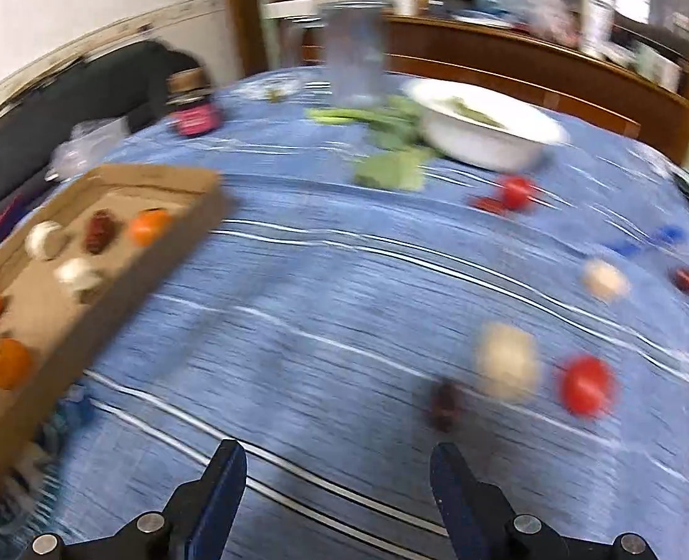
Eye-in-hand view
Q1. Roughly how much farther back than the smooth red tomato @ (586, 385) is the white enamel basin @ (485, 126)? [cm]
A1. approximately 12.7 centimetres

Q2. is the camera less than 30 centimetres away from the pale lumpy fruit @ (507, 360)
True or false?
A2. true

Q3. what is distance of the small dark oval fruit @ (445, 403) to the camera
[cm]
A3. approximately 17.1 centimetres

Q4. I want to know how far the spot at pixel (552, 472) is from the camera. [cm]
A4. approximately 14.2 centimetres

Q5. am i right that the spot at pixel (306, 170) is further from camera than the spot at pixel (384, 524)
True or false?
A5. true

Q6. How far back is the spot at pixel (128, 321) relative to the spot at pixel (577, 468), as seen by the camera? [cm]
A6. approximately 8.2 centimetres

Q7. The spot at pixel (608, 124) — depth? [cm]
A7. approximately 66.7 centimetres

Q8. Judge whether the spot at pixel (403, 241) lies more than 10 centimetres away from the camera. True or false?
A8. true

